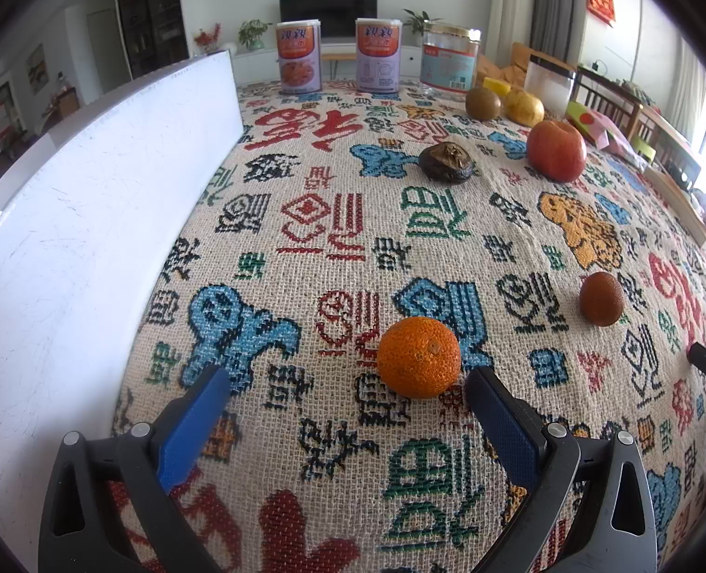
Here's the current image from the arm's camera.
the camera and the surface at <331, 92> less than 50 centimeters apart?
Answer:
yes
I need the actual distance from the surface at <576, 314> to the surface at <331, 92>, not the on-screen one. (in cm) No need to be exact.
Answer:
Around 41 centimeters.
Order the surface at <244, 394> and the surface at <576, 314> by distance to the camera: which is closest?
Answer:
The surface at <244, 394> is closer to the camera.
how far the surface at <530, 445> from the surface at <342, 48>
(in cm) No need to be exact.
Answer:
They're about 282 centimeters apart.
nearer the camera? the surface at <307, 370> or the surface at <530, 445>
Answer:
Pretty sure it's the surface at <530, 445>.
